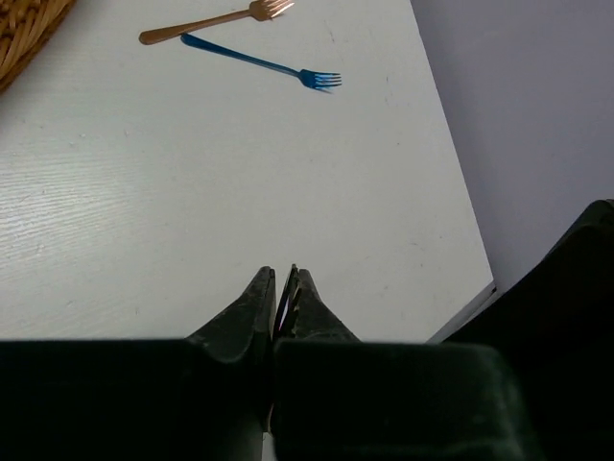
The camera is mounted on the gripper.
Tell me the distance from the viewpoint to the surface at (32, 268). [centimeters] approx. 26.7 cm
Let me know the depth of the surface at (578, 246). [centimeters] approx. 10.3 cm
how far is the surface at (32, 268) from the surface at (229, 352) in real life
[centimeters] approx. 26.7 cm
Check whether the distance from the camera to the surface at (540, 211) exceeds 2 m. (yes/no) no
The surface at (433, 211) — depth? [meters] approx. 0.635 m
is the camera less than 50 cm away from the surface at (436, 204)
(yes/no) no
